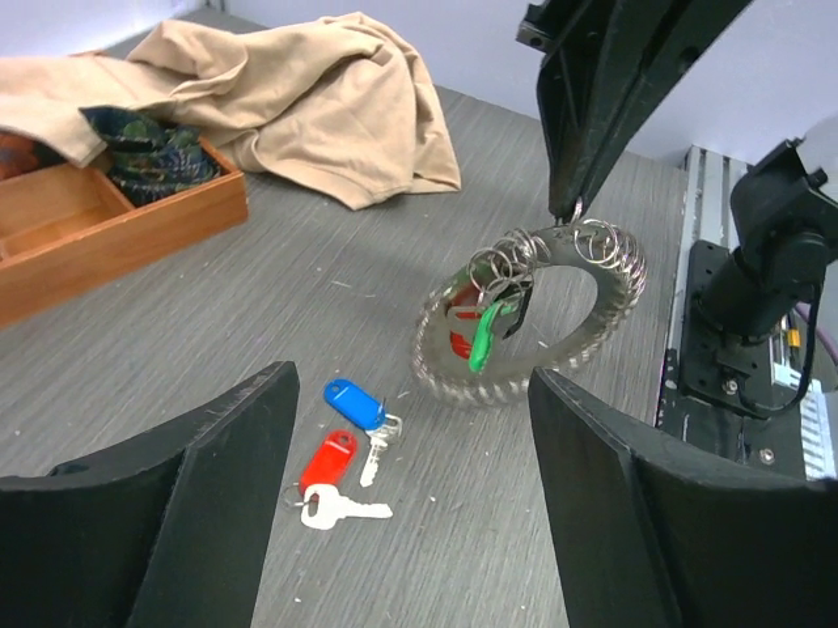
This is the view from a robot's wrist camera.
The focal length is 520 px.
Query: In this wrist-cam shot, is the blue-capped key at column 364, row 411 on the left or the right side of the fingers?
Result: It's left for the blue-capped key at column 364, row 411.
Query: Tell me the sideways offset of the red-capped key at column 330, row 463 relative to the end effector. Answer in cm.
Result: 5.4 cm to the left, roughly.
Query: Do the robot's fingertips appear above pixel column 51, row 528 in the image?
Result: Yes.
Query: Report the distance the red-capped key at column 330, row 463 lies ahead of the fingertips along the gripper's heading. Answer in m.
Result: Around 0.051 m forward.
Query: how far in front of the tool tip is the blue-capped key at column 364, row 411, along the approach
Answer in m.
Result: 0.089 m forward.
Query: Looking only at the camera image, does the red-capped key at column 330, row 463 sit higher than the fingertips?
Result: No.
